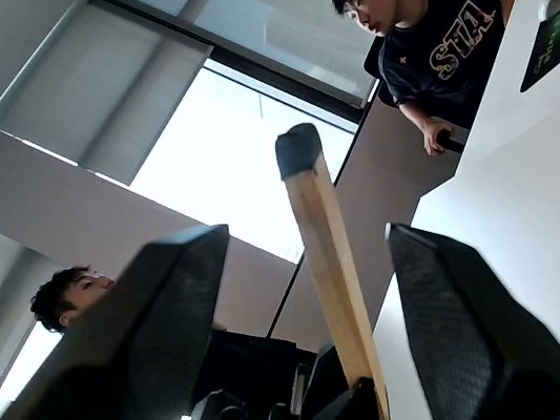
Question: What's the distance to the point at 461,51 from the camera position, in meters?
Answer: Roughly 0.981 m.

Question: Distance of the point at 552,11 relative to the point at 461,51, in meters?
Answer: Roughly 0.441 m.

Question: Looking at this photo, what's the depth of the point at 552,228, in meters?
Answer: Roughly 0.337 m.

Question: Now find how far the point at 517,143 is from the point at 557,120. [meters]
Answer: Roughly 0.080 m.

Question: Please verify whether the lens is less than 0.7 m from the point at 517,143. Yes or no?
Answer: Yes.

Question: Could you estimate how far the point at 393,17 is from the camera, in meters?
Answer: Roughly 0.995 m.

Question: I need to know which is nearer the camera, the point at 552,11 or the point at 305,125.
Answer: The point at 305,125.

Question: What's the distance to the point at 557,120 from the camera position, in meters?
Answer: Roughly 0.415 m.

